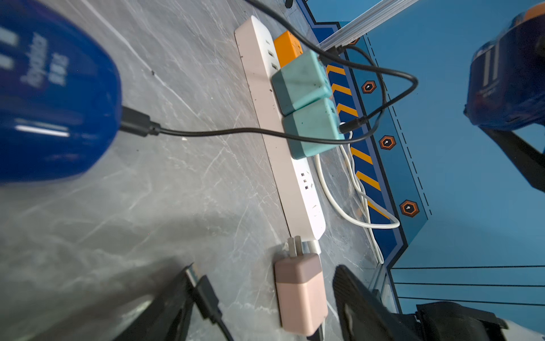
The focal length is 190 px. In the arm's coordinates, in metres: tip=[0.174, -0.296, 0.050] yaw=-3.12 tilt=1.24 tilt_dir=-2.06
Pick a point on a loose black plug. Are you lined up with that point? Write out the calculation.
Loose black plug: at (206, 295)
Spot straight below the gripper: (216, 276)
Gap right in the picture: about -0.017 m
Gap up in the picture: about -0.008 m
Picture right, in the arm's axes = (cos(yaw), sin(yaw)) = (cos(-3.12), sin(-3.12)) = (-1.000, -0.022)
Picture up, in the arm's axes = (-sin(yaw), cos(yaw)) = (0.022, -1.000)
Move = gap right * picture right + gap up * picture up = -0.017 * (-1.000, -0.022) + (-0.008) * (0.022, -1.000) = (0.017, 0.008) m
New position = tip + move = (0.174, -0.296) + (0.017, 0.008) = (0.191, -0.288) m
Distance to move = sqrt(0.017^2 + 0.008^2) = 0.019 m
Lined up (within 0.02 m)? 0.019 < 0.02, so yes
